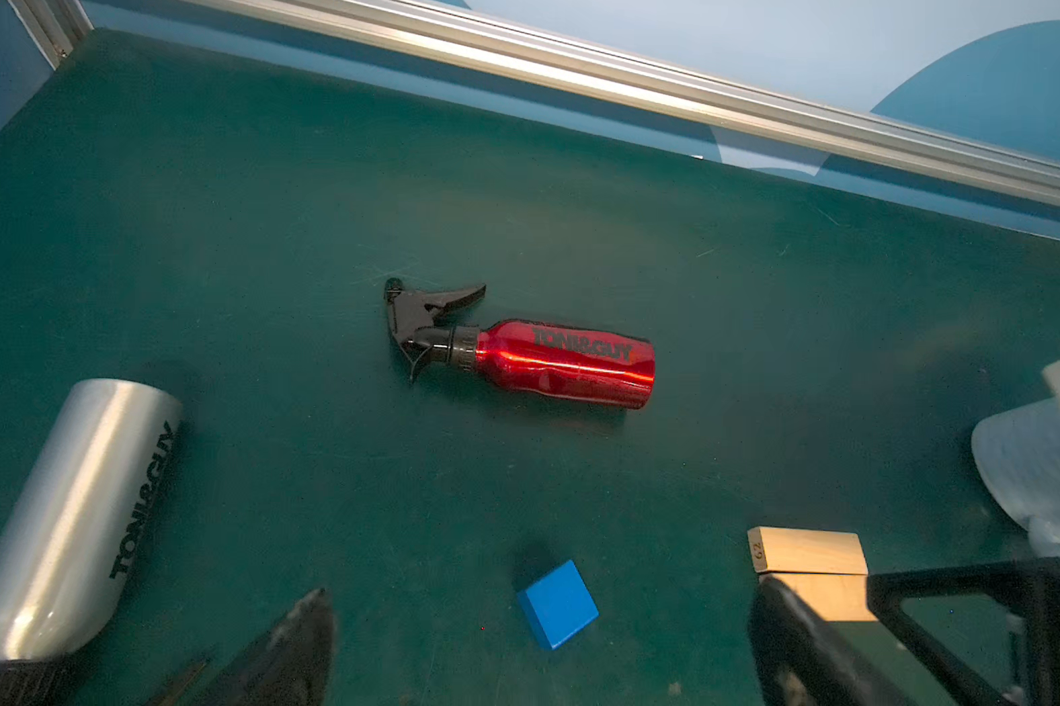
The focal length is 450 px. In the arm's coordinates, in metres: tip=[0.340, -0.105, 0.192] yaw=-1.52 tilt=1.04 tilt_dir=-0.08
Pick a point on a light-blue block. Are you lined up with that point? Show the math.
Light-blue block: pixel (556, 600)
Where the gripper would land, going straight down: (462, 631)
Error right in the picture ~ 0.045 m
Error up in the picture ~ 0.012 m
Picture right, in the arm's axes = (cos(yaw), sin(yaw)) = (cos(-1.52), sin(-1.52)) = (0.051, -0.999)
Picture up, in the arm's axes = (-sin(yaw), cos(yaw)) = (0.999, 0.051)
Move = error right * picture right + error up * picture up = 0.045 * (0.051, -0.999) + 0.012 * (0.999, 0.051) = (0.014, -0.044) m
Goal = tip + move = (0.340, -0.105) + (0.014, -0.044) = (0.354, -0.149) m
Distance to move = sqrt(0.014**2 + (-0.044)**2) = 0.046 m
Lined up (within 0.02 m)? 0.046 >= 0.02, so no
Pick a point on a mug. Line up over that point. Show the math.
Mug: pixel (1035, 475)
Where the gripper would land, going straight down: (462, 631)
Error right in the picture ~ 0.407 m
Error up in the picture ~ 0.087 m
Picture right, in the arm's axes = (cos(yaw), sin(yaw)) = (cos(-1.52), sin(-1.52)) = (0.051, -0.999)
Picture up, in the arm's axes = (-sin(yaw), cos(yaw)) = (0.999, 0.051)
Move = error right * picture right + error up * picture up = 0.407 * (0.051, -0.999) + 0.087 * (0.999, 0.051) = (0.108, -0.402) m
Goal = tip + move = (0.340, -0.105) + (0.108, -0.402) = (0.448, -0.507) m
Distance to move = sqrt(0.108**2 + (-0.402)**2) = 0.416 m
Already lined up (within 0.02 m)? 0.416 >= 0.02, so no
